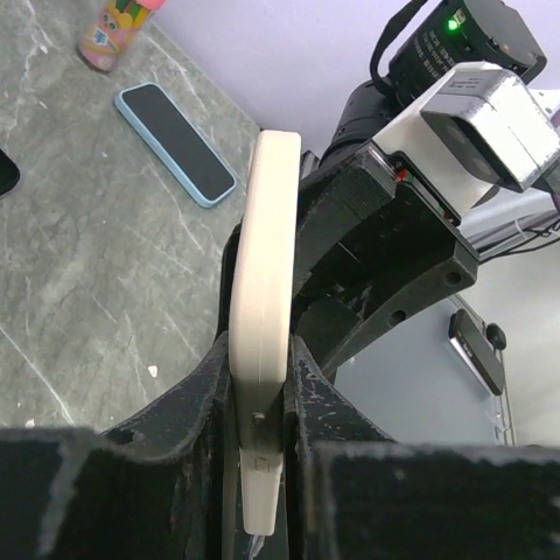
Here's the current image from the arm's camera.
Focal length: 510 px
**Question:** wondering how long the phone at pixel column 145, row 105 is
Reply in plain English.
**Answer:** Along its longest axis, the phone at pixel column 145, row 105 measures 15.0 centimetres.

